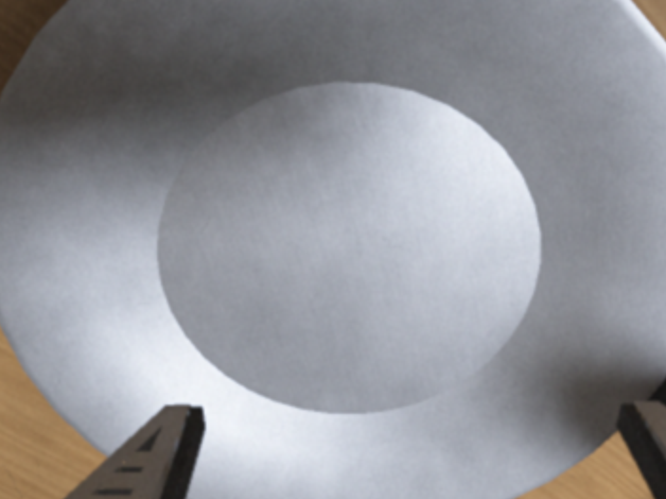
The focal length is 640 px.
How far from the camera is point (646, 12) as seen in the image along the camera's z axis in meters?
0.19

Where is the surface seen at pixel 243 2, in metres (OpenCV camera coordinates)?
(-0.024, -0.067, 0.178)

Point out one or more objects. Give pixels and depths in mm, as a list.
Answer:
- plate (350, 212): 220 mm

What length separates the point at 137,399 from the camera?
249 mm

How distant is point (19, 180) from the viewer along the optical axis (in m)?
0.20

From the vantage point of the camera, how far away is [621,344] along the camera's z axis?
0.753ft

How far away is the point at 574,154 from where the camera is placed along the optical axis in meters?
0.20

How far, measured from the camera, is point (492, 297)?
236 mm

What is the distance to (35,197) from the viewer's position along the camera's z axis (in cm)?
20.3

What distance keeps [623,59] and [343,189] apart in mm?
92

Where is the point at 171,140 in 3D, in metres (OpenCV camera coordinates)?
(-0.051, -0.034, 0.206)

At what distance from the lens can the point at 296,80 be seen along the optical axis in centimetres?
19.8
